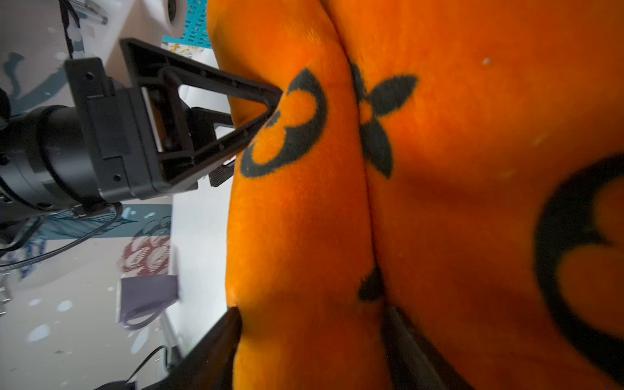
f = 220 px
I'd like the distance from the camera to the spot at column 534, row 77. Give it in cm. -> Estimated at 6.8 centimetres.
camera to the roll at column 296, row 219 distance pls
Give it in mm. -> Somewhere near 92 millimetres.
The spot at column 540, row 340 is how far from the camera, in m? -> I'd say 0.073 metres.
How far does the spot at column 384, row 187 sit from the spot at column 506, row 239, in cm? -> 4.8 centimetres or so.
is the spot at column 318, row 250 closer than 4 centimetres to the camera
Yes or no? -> No.
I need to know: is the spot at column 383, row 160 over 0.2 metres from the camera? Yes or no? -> No.
